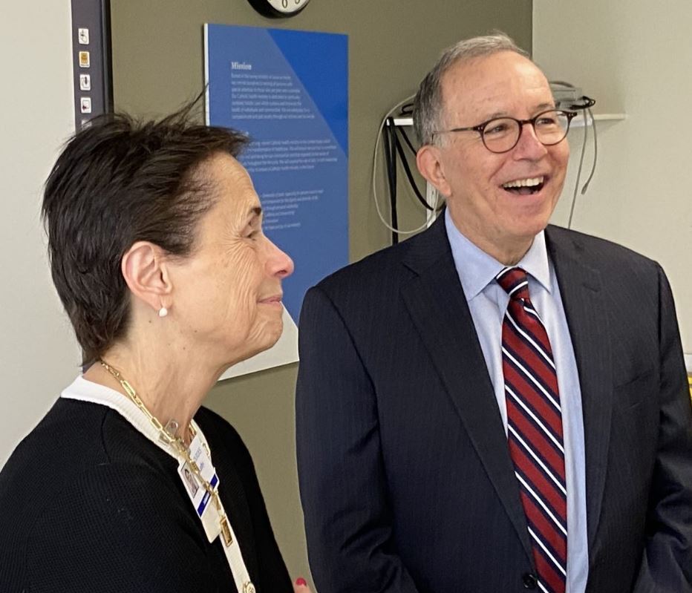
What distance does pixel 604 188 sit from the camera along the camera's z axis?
11.7 feet

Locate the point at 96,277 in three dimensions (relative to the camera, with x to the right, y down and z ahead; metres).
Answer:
(-0.32, -0.02, 1.25)

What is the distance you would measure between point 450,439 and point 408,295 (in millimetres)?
274

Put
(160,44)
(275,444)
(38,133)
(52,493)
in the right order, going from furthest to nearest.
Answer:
(275,444) → (160,44) → (38,133) → (52,493)

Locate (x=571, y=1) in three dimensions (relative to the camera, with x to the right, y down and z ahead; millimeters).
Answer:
(852, -1117, 3629)

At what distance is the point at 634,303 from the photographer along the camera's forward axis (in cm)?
179

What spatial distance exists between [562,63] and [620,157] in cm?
45

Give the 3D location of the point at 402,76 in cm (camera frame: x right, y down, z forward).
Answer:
(19, -73, 319)

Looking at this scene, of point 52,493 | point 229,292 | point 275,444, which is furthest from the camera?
point 275,444

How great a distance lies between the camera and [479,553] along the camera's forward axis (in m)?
1.64

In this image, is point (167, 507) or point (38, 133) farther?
point (38, 133)

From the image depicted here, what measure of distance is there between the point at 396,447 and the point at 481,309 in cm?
30

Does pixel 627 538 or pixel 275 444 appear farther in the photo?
pixel 275 444

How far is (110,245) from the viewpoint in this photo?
1.23 metres

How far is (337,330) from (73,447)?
689 mm

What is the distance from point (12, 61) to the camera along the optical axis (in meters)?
1.92

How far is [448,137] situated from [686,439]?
2.37ft

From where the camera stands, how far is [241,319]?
132cm

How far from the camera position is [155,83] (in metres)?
2.37

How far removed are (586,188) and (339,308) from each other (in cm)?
213

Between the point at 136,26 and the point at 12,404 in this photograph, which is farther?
the point at 136,26

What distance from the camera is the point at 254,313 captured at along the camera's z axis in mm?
1337

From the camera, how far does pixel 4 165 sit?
1907 mm
